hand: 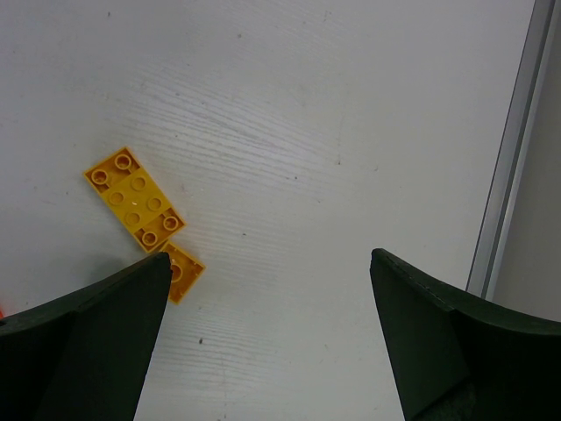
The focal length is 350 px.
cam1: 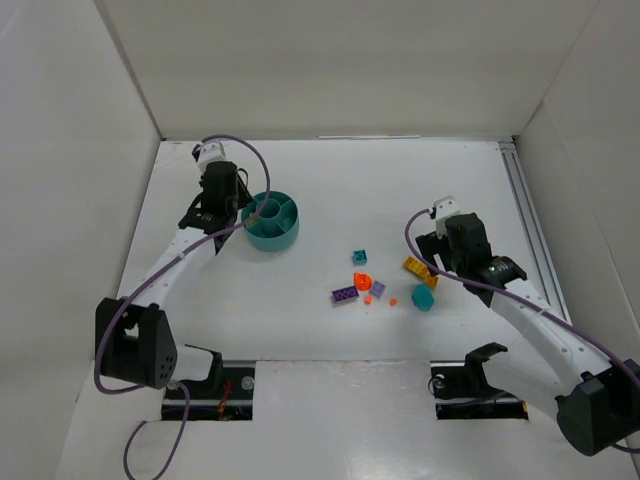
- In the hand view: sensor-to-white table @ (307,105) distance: 27.6 cm
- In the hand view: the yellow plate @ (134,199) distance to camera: 21.8 cm
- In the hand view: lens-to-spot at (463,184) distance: 34.0 cm
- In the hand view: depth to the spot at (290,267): 27.9 cm
